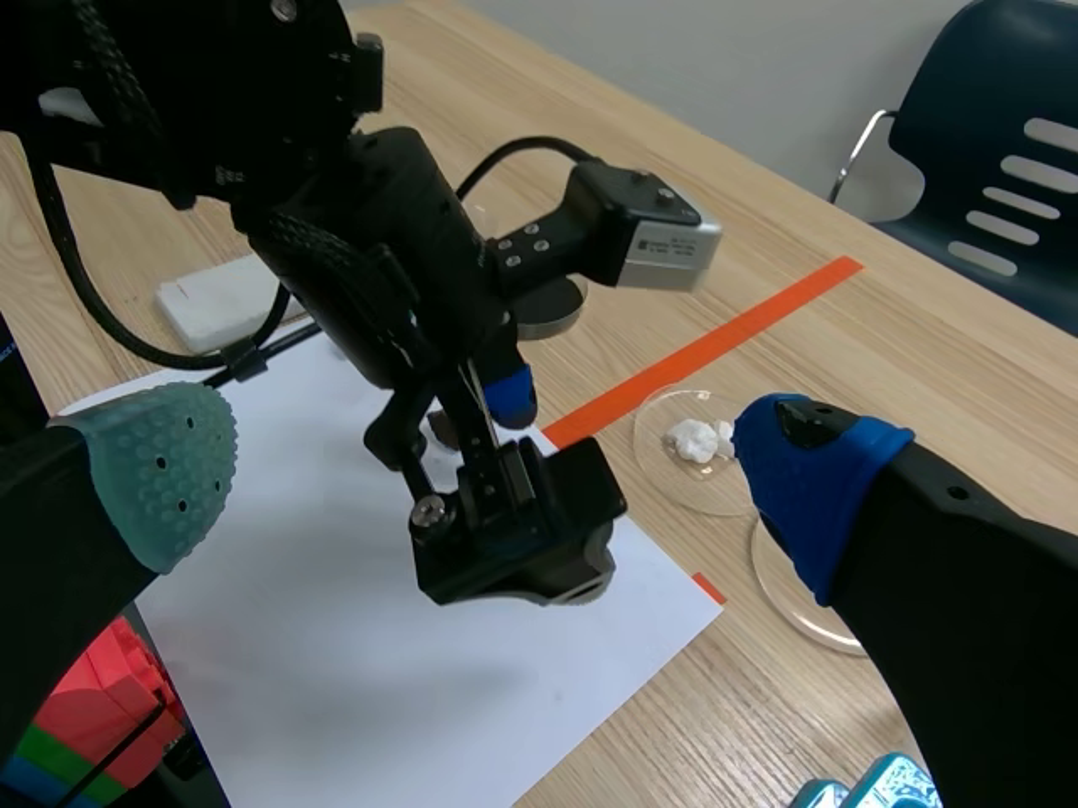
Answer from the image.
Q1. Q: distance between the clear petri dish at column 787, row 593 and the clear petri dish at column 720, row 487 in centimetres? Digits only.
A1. 6.7

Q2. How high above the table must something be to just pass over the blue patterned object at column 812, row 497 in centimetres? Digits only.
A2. 23.2

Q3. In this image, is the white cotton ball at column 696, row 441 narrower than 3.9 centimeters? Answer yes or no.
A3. Yes.

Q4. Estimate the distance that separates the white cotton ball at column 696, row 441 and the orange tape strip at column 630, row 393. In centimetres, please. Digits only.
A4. 5.7

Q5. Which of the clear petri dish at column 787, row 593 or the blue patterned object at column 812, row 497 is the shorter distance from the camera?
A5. blue patterned object

